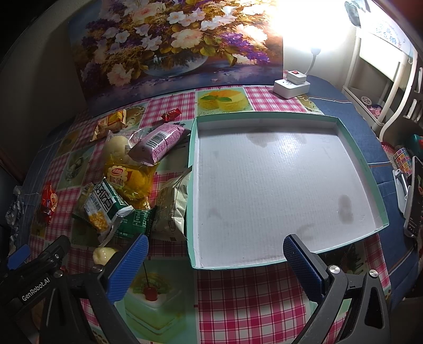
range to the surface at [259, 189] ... 21.5 cm
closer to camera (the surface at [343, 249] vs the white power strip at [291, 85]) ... the surface at [343, 249]
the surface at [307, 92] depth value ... 34.3 cm
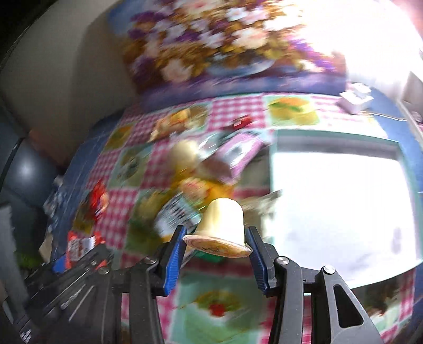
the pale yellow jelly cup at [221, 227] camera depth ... 10.0 cm
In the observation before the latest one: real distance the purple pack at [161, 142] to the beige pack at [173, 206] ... 11.2 cm
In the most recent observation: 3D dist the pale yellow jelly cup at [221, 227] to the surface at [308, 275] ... 6.0 cm
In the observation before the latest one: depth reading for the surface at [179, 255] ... 18.5 cm
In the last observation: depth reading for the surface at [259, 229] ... 16.5 cm
